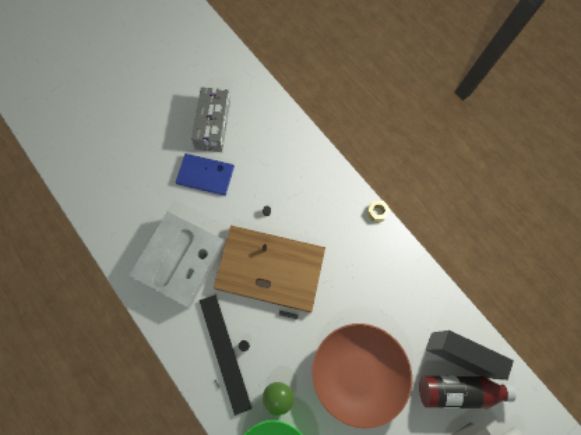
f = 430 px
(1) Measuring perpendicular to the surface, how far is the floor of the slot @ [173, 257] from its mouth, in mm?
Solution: 8
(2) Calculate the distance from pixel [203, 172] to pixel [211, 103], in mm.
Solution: 148
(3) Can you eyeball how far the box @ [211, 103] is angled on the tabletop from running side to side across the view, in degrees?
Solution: 85
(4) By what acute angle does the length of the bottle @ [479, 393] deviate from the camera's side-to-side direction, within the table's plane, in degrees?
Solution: 0
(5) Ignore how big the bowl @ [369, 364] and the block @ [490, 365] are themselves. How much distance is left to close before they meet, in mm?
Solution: 50
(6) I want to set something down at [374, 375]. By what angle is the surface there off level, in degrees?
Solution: 1
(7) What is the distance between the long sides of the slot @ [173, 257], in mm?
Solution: 34
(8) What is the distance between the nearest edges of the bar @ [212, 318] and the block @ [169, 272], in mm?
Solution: 10
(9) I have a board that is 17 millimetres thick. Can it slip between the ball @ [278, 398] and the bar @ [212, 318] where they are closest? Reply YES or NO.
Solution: YES
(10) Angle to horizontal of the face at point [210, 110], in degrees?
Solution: 0
